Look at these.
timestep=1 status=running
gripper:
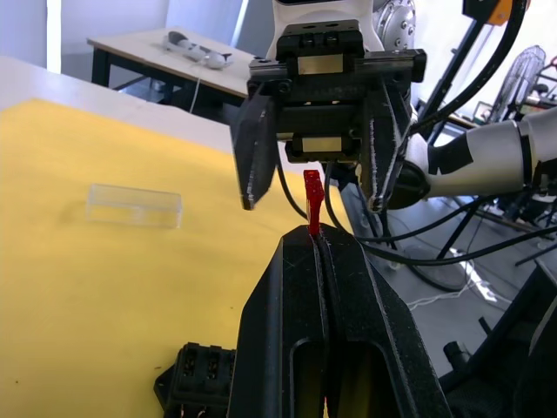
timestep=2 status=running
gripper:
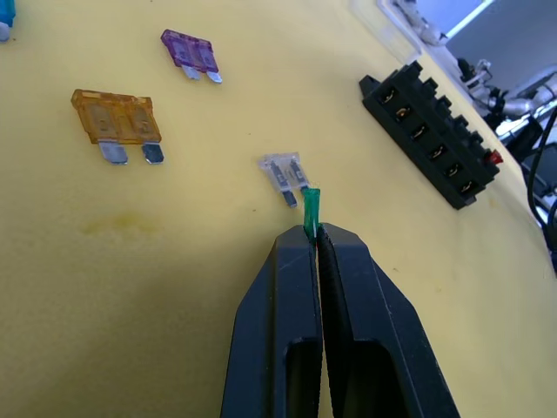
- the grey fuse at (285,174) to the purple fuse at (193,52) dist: 59 mm
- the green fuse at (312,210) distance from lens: 105 mm
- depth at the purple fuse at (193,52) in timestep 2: 131 mm
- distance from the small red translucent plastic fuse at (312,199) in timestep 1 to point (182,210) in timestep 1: 329 mm
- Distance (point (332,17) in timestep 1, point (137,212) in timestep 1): 272 mm
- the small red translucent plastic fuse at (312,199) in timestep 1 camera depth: 95 mm
